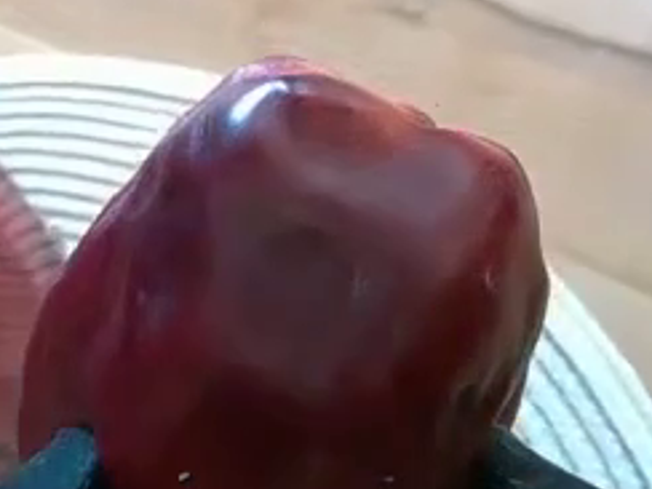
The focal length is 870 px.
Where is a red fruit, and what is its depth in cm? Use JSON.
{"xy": [289, 319], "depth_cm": 8.4}
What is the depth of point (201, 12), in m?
0.24
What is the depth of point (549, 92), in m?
0.21
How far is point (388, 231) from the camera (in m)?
0.08
